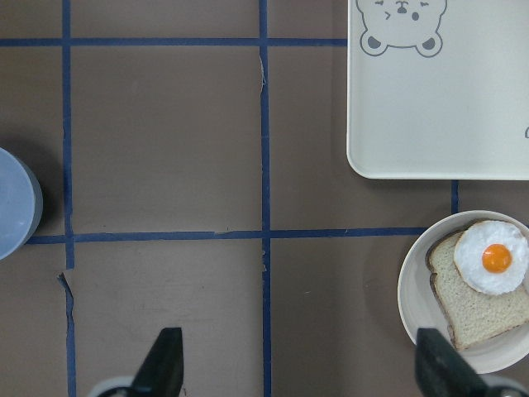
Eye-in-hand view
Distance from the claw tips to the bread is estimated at 40.4 cm.
